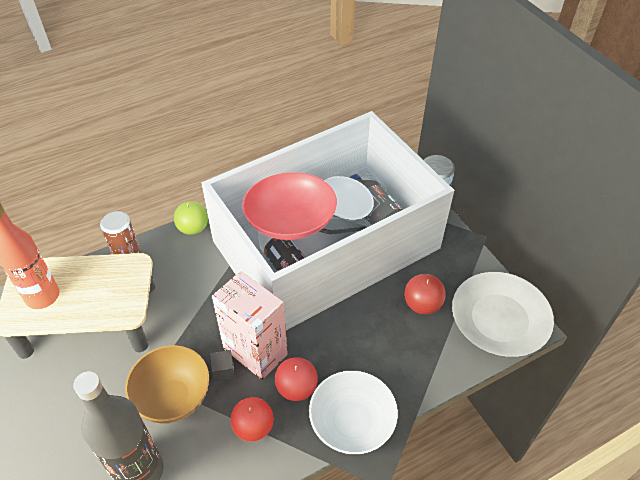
Input: 1.7 m — is the bowl at pixel (x=353, y=412) closer than that to the camera?
Output: yes
Input: Figure out whether the plate at pixel (x=503, y=314) or the spot at (x=606, y=355) is nearer the camera. Use a full sentence.
Output: Out of the spot at (x=606, y=355) and the plate at pixel (x=503, y=314), closest to the camera is the plate at pixel (x=503, y=314).
Input: Please verify whether the lens is less than 3 m from the can at pixel (x=119, y=233).
Output: yes
Input: quick q: the spot at (x=535, y=245) under 0.7 m from the cam?
Output: no
Input: Would you say the spot at (x=347, y=269) or the spot at (x=43, y=66) is farther from the camera? Use a full sentence.
Output: From the camera's viewpoint, the farther of the spot at (x=347, y=269) and the spot at (x=43, y=66) is the spot at (x=43, y=66).
Input: Is the spot at (x=370, y=148) in front of the spot at (x=63, y=305), as seen from the camera?
Output: no
Input: How far back from the lens is the spot at (x=445, y=267)? Use a full sentence.
Output: The spot at (x=445, y=267) lies at roughly 1.3 m from the camera.
